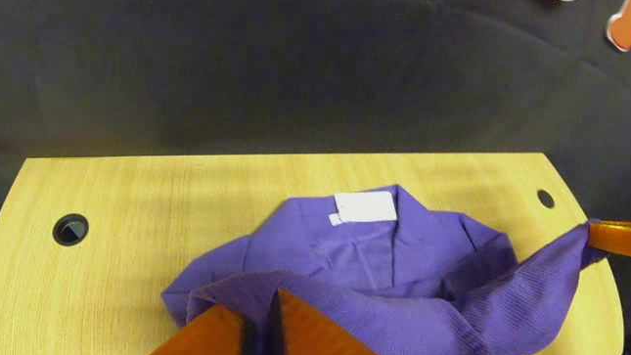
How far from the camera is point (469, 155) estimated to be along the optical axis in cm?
59.9

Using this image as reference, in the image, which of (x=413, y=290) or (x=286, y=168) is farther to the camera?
(x=286, y=168)

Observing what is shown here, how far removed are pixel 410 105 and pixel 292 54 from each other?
0.630 feet

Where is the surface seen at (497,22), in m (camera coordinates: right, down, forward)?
(0.229, -0.202, 0.286)

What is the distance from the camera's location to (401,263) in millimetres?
396

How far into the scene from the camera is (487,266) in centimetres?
40.0

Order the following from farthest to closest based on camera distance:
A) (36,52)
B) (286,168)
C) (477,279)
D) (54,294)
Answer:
(286,168) → (477,279) → (54,294) → (36,52)

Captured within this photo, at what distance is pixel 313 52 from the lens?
0.997 ft

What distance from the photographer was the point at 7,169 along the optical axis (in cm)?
35.7

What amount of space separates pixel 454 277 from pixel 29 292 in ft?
1.843

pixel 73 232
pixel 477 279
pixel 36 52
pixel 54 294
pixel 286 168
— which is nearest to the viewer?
pixel 36 52

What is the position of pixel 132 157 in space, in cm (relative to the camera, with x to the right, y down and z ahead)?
(-29.2, -3.5, 44.0)

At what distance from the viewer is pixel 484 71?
1.199ft

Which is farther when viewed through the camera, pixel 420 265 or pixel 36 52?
pixel 420 265

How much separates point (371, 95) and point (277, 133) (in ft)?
0.464

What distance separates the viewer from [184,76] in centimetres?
30.2

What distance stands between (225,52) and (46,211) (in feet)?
1.209

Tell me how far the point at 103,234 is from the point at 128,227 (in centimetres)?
3.8

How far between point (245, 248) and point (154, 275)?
0.392 ft

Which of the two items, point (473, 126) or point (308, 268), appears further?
point (473, 126)

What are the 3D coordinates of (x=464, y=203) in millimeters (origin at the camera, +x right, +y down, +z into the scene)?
(261, 52, 502)

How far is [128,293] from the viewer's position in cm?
29.4

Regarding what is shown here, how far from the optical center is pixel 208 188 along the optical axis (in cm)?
43.4
